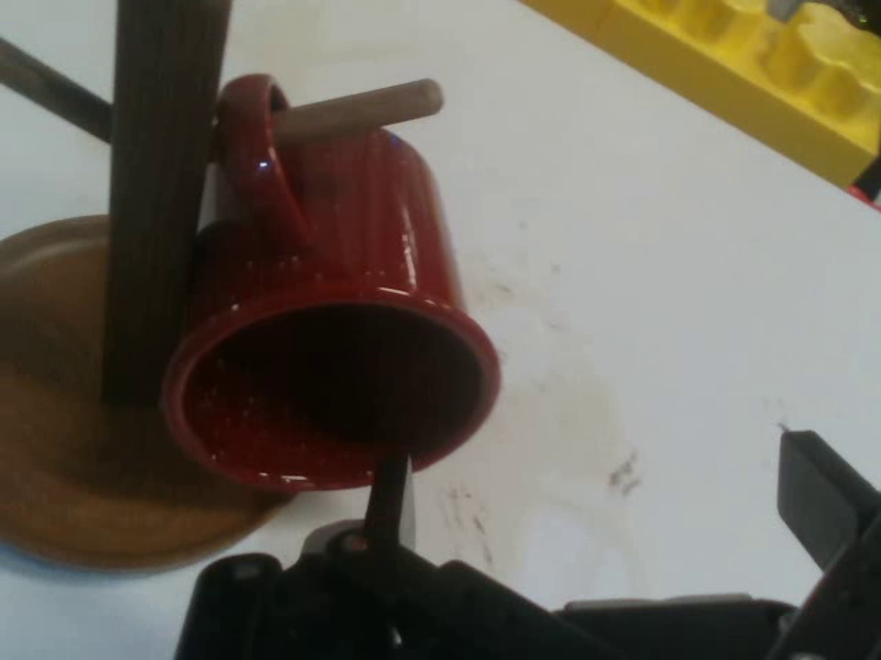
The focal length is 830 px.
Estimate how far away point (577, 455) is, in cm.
37.7
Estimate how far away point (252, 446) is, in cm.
27.6
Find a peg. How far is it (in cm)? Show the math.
Position in the image: (361, 107)
Edges: (274, 131), (442, 95)
Size in the image = √((442 − 274)² + (131 − 95)²) = 172 px
Physical size ≈ 4.6 cm
Depth = focal length × physical size ÷ size in the image = 830 × 4.6 ÷ 172 = 22.2 cm
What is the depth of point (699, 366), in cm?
43.6
